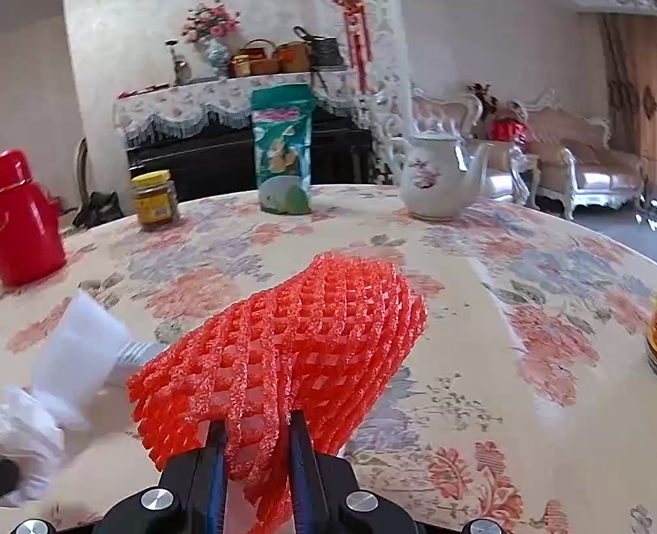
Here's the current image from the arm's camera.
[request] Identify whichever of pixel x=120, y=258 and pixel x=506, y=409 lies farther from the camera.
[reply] Pixel x=120, y=258
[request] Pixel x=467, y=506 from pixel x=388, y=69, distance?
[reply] About 247.9 cm
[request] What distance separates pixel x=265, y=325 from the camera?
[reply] About 13.2 cm
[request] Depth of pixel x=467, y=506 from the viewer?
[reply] About 18.8 cm
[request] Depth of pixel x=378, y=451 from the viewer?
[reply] About 23.4 cm
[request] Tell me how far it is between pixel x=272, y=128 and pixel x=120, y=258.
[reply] About 35.8 cm
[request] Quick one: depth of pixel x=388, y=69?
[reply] About 225.4 cm
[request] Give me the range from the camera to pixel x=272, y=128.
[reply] About 72.0 cm
